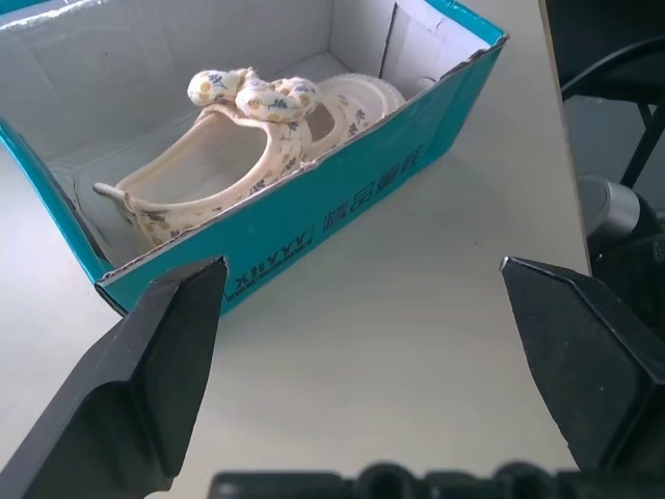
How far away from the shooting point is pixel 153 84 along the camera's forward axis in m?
0.247

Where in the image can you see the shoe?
(244,146)

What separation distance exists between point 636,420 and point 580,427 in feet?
0.043

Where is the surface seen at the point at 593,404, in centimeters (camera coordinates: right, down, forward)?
(4.4, 2.6, 6.9)

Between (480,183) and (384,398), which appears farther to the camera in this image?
(480,183)

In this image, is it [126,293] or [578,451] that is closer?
[578,451]

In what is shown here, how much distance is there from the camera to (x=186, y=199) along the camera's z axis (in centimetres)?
22.7

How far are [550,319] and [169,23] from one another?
244 millimetres

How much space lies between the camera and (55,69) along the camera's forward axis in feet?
0.677

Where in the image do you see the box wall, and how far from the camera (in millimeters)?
(343,203), 224 millimeters

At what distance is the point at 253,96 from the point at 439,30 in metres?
0.123

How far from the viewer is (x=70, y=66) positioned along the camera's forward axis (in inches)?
8.25

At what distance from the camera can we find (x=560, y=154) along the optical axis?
0.290m

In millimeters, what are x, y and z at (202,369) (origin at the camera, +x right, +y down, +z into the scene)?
(-27, 24, 84)

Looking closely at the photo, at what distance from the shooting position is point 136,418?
6.1 centimetres

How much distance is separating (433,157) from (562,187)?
9.1 centimetres

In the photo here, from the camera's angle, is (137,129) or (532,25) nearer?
(137,129)

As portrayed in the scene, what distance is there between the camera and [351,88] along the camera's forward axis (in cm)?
24.5

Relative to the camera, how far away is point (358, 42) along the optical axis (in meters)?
0.292
